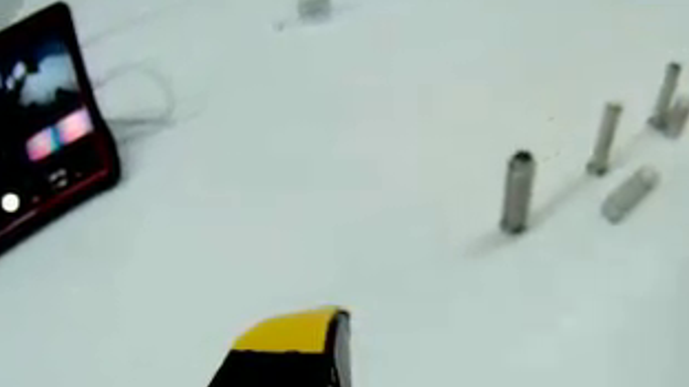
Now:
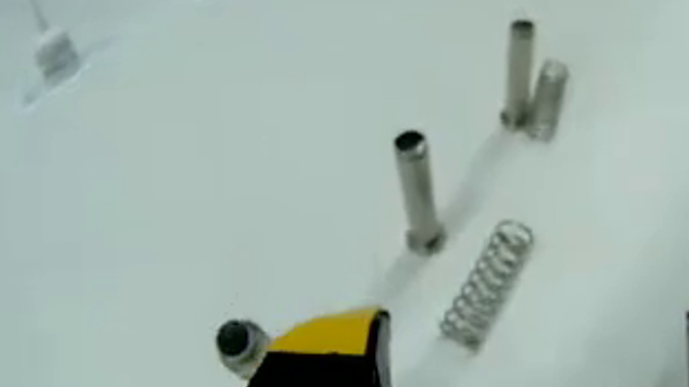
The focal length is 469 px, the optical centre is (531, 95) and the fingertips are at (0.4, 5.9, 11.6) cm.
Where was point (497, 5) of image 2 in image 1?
[656, 60]
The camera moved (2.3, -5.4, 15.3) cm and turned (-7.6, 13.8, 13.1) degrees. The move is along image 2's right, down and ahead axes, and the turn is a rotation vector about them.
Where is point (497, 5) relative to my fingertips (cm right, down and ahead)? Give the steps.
Match in image 1: (656, 60)
Lens distortion: too large to triangulate
Depth by eye ~ 33.7 cm
Right of the camera = (x - centre x) * depth / focal length = (497 - 531) * 33.7 / 469 = -2.4 cm
Down from the camera = (y - centre y) * depth / focal length = (5 - 95) * 33.7 / 469 = -6.5 cm
From the fingertips = (right, down, depth) - fingertips = (-2.4, -6.5, 33.7) - (0.4, 5.9, 11.6) = (-2.8, -12.4, 22.1) cm
Between the fingers? no
